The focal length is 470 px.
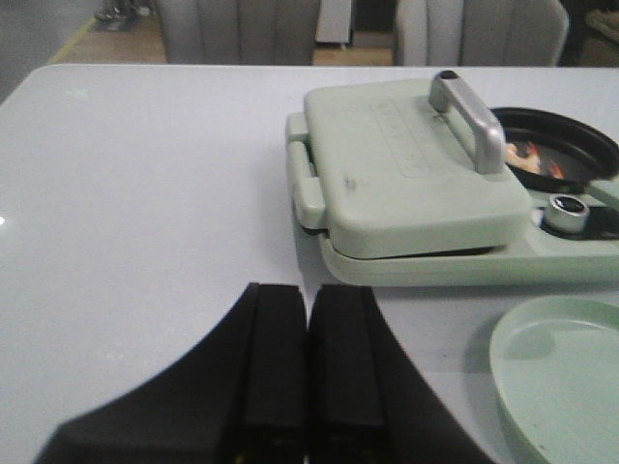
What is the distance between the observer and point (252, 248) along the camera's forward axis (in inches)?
18.62

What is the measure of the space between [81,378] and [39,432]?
4.4 centimetres

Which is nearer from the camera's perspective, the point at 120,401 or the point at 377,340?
the point at 120,401

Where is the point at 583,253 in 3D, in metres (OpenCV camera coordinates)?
(0.231, 0.037, 0.404)

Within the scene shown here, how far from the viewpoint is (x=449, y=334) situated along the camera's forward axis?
39.7 cm

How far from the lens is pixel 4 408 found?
0.326 meters

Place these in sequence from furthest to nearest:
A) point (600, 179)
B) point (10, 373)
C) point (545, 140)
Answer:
point (545, 140) → point (600, 179) → point (10, 373)

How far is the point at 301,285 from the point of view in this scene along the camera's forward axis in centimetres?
43.6

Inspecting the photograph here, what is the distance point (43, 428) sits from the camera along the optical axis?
31.6cm

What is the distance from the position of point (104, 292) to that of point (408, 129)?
0.319 m

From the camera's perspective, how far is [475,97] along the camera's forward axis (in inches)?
16.98

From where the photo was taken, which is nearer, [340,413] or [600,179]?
[340,413]

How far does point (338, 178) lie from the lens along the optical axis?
411 millimetres

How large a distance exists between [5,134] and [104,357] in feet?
1.398

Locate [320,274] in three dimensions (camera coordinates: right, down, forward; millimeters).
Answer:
(10, 60, 447)

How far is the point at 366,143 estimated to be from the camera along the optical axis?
1.481ft

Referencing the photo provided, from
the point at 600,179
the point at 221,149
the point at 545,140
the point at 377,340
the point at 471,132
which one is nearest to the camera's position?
the point at 377,340

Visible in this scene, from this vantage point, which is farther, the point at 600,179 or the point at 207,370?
the point at 600,179

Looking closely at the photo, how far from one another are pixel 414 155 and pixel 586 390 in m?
0.228

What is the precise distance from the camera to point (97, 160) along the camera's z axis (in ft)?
1.948

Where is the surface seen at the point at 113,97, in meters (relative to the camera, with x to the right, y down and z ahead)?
(-0.308, -0.177, 0.747)

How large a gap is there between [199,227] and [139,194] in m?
0.096

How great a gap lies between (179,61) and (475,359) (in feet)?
4.520
